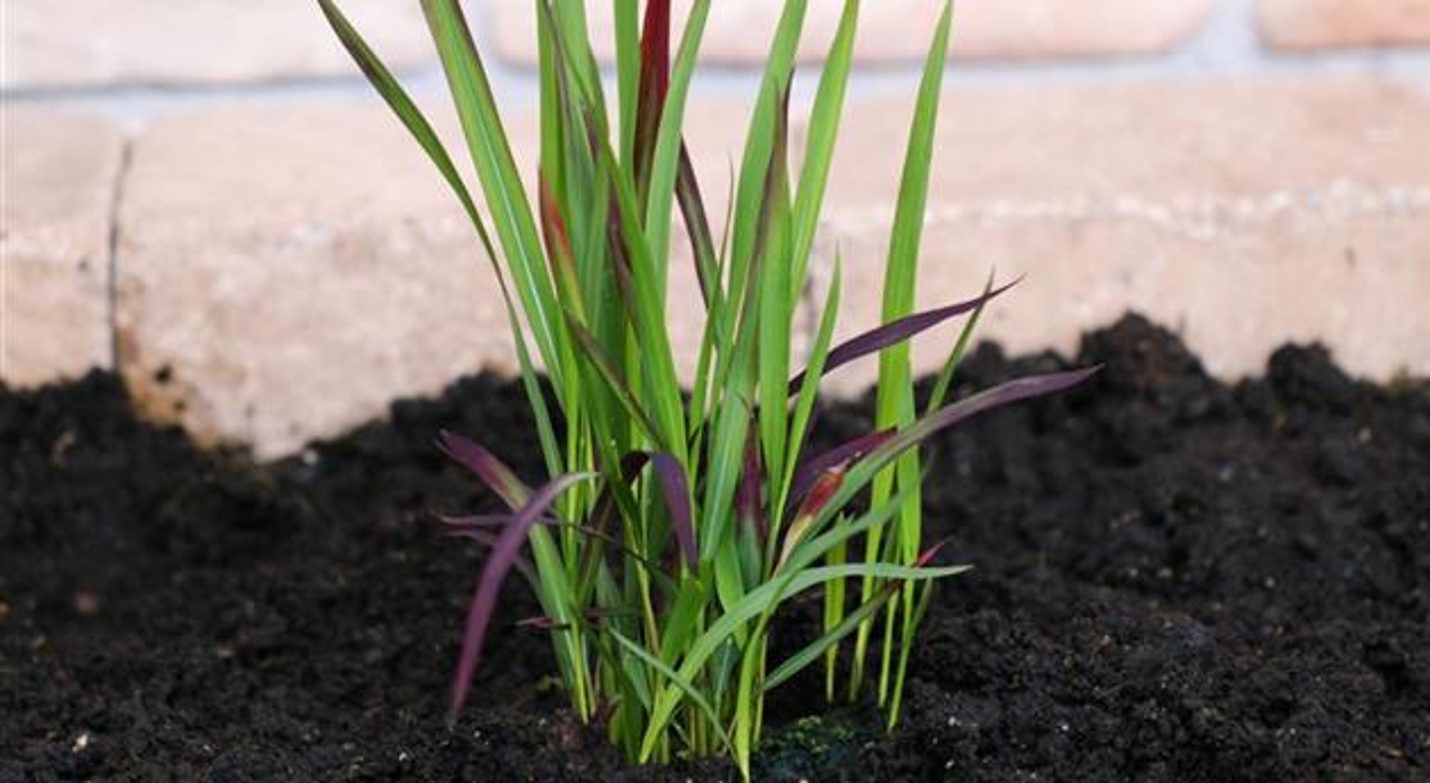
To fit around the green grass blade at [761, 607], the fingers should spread 0.7 cm.
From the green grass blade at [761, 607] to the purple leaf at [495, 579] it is 15.4 cm.
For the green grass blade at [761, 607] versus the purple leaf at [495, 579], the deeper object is the green grass blade.
